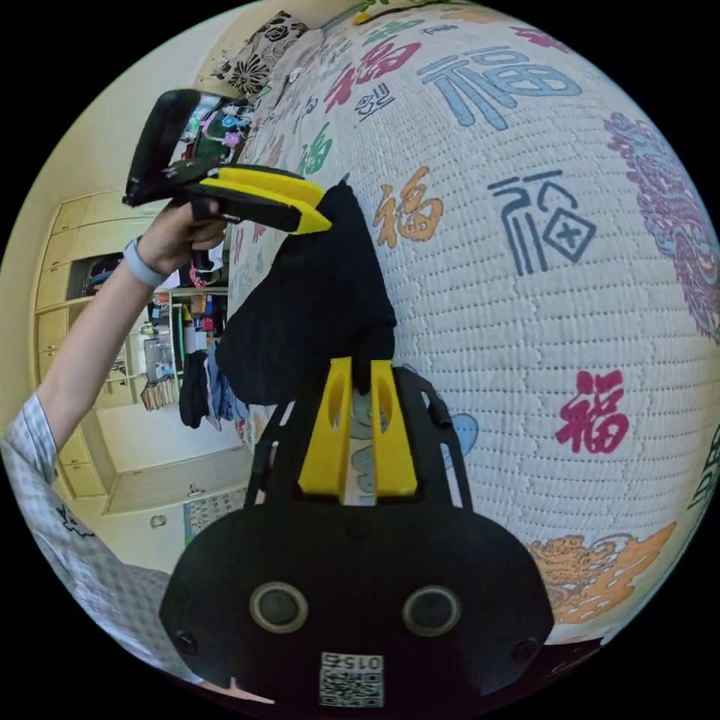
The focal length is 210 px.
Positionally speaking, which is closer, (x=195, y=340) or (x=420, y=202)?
(x=420, y=202)

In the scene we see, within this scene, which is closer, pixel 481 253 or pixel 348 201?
pixel 481 253

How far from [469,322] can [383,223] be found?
97mm

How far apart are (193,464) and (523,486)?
2928mm

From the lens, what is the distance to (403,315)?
14.0 cm

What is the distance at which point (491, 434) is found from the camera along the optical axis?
0.10 m

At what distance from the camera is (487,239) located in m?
0.09

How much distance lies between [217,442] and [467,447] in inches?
115.19

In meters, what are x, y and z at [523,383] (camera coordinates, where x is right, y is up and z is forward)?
(0.083, -0.009, 0.090)

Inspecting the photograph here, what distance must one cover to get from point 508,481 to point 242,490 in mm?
2200

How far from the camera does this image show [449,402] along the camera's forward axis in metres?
0.12

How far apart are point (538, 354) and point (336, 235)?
159mm

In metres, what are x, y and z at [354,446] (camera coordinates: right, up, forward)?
(-0.008, -0.076, 0.189)

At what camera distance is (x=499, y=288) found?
0.303 feet

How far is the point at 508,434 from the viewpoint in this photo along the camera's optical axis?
97mm

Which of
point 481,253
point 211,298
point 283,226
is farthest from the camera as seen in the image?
point 211,298

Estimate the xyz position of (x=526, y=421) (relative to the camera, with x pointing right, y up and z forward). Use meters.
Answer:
(0.086, -0.029, 0.090)

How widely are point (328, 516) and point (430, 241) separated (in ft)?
0.47

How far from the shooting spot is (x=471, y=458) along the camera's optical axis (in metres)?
0.11

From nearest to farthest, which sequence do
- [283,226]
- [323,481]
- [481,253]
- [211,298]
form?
[323,481] < [481,253] < [283,226] < [211,298]

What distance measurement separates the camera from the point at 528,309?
0.274 feet

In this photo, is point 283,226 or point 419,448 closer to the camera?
point 419,448

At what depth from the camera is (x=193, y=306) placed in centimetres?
158.6
